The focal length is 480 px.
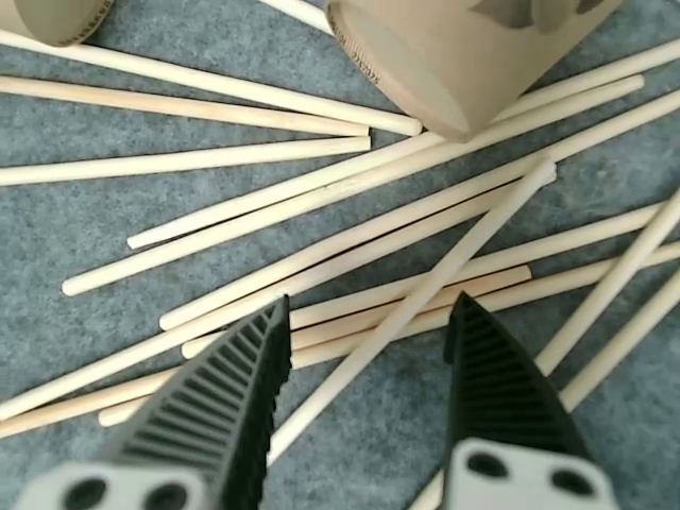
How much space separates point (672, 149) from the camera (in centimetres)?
13.5

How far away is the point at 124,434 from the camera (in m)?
0.088

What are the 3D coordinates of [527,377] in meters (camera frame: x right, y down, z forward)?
(0.039, 0.025, 0.101)

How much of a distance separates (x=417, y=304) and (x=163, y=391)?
68 millimetres

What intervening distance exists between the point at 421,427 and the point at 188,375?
7.1 cm

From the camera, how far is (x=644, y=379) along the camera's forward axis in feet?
0.433

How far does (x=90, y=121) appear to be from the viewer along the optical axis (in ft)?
0.494

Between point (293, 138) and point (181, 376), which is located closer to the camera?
point (181, 376)

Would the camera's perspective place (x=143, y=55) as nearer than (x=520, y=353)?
No

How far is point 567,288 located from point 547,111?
1.97 inches

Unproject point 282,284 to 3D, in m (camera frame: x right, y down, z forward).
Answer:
(-0.017, 0.007, 0.140)

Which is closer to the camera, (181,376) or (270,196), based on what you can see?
(181,376)

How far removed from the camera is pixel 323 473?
0.462 ft

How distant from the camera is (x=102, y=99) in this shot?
0.148 m

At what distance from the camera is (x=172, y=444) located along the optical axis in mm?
86

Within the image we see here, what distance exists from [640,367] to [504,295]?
4.1 cm

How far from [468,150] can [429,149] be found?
0.011 metres

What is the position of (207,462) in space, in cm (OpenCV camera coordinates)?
(-2.2, 3.5, 8.2)

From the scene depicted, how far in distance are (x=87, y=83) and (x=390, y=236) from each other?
0.107 m

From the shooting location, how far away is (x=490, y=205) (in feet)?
0.450

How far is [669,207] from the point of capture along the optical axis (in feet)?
0.420
